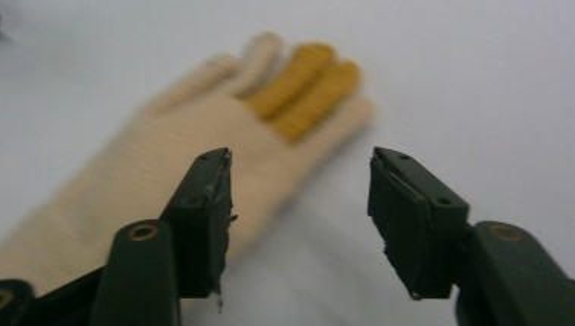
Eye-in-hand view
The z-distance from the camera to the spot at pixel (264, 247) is 0.141 m.
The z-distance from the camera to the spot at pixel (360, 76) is 0.187 m.
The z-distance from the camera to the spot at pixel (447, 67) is 0.188 m.
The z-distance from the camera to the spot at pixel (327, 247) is 0.141 m.
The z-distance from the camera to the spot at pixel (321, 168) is 0.158 m.
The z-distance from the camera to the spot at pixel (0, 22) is 0.214 m.
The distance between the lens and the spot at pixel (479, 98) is 0.177 m.
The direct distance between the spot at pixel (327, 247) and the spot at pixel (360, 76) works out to 0.099 m.
